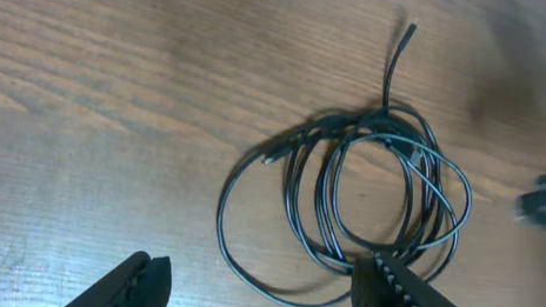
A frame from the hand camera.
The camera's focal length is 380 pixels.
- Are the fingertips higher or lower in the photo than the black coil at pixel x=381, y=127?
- Lower.
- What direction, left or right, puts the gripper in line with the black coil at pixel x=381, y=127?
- Right.
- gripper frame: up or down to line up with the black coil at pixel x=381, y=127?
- Down.
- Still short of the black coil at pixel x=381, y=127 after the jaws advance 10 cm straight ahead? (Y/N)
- Y.
